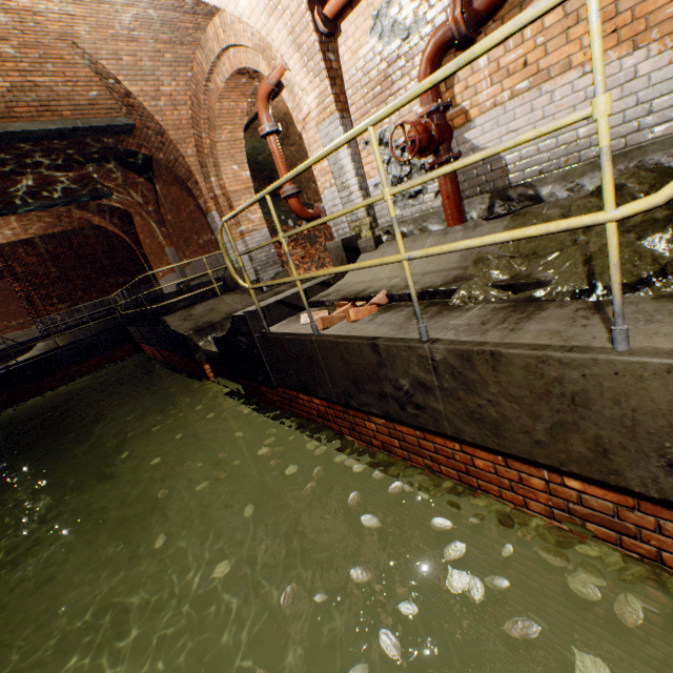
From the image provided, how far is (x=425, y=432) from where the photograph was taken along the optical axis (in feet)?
8.46

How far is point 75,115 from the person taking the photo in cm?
654

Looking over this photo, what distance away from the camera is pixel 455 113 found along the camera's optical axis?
3.56m

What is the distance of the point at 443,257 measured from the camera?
363 cm

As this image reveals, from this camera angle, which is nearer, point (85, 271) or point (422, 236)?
point (422, 236)

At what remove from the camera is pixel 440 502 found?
282cm

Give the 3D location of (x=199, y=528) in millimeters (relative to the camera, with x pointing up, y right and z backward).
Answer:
(-4897, -3501, -8586)

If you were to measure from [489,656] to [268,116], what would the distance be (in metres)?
7.62

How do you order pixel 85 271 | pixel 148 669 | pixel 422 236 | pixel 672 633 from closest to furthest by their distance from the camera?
pixel 672 633
pixel 422 236
pixel 148 669
pixel 85 271

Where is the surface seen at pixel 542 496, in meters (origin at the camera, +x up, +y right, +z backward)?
(-0.96, 1.23, -2.02)

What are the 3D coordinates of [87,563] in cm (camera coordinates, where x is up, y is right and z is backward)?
(-627, -688, -930)

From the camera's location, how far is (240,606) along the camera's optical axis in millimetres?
6297

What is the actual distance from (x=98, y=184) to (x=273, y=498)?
35.6 ft

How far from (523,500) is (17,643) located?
1155cm

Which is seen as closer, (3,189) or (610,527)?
(610,527)

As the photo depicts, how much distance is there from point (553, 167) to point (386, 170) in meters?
2.01

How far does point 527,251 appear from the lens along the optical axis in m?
2.72

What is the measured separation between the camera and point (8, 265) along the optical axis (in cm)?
1323

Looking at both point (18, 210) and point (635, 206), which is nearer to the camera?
point (635, 206)

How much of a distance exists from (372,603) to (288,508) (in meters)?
2.81

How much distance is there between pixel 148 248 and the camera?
1518cm

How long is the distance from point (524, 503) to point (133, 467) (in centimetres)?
1457

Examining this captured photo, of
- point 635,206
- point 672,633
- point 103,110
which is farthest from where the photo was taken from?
point 103,110
